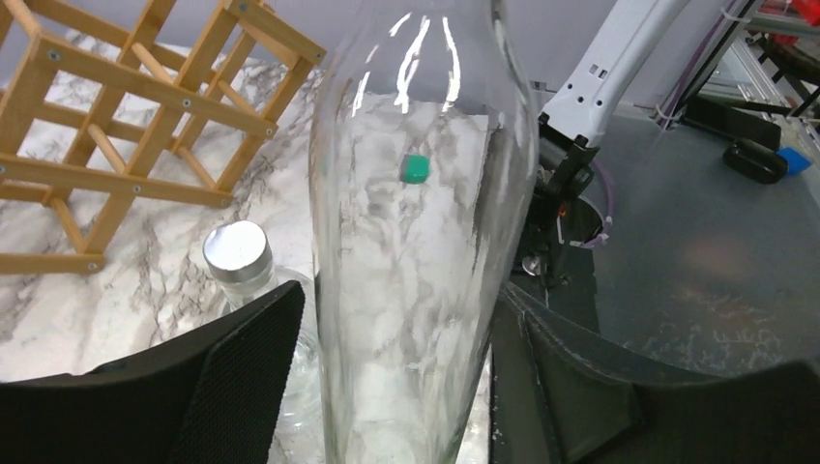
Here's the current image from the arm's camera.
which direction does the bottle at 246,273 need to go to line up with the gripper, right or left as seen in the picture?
right
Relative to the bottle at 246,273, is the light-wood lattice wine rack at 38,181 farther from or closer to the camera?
farther
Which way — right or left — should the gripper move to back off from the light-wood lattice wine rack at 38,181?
right
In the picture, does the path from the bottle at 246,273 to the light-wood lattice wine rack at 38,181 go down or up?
up
